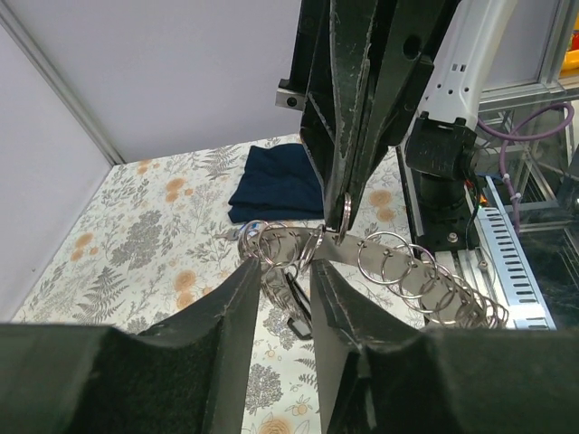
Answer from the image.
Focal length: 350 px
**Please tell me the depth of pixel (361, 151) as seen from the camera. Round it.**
0.15 m

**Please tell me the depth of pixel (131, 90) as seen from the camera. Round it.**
0.81 m

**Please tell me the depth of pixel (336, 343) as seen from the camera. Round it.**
0.07 m

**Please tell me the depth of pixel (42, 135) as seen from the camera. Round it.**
0.76 m

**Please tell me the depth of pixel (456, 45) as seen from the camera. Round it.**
0.42 m

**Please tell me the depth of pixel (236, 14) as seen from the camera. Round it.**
0.67 m

